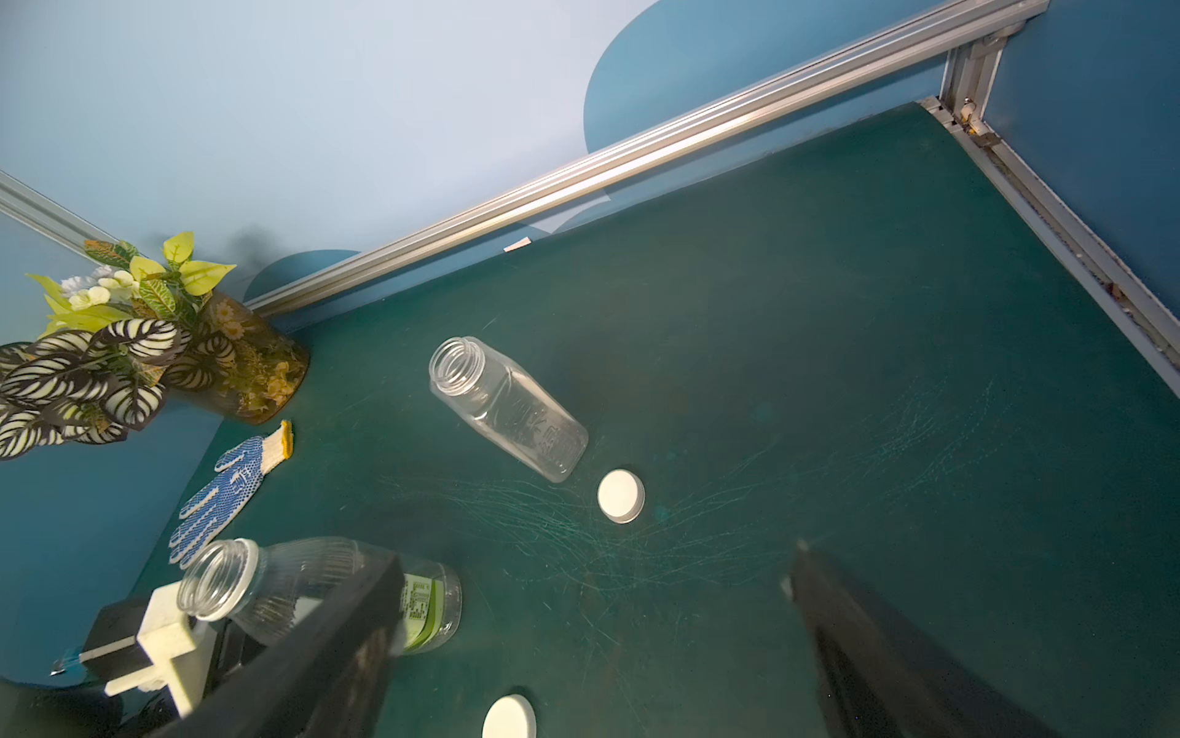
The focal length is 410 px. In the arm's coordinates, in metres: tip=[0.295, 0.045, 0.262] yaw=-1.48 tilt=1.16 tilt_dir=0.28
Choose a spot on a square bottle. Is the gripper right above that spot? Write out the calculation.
Square bottle: pixel (511, 409)
Going straight down, the gripper lands at: (751, 656)
Gap right in the picture ~ -0.130 m
Gap up in the picture ~ 0.139 m
Picture right, in the arm's axes = (cos(yaw), sin(yaw)) = (cos(-1.48), sin(-1.48)) = (0.091, -0.996)
Picture up, in the arm's axes = (-sin(yaw), cos(yaw)) = (0.996, 0.091)
Move = gap right * picture right + gap up * picture up = -0.130 * (0.091, -0.996) + 0.139 * (0.996, 0.091) = (0.127, 0.142) m
New position = tip + move = (0.295, 0.045) + (0.127, 0.142) = (0.422, 0.187) m
Length of the move = sqrt(0.127**2 + 0.142**2) = 0.191 m
Lined up (within 0.02 m)? 0.191 >= 0.02, so no
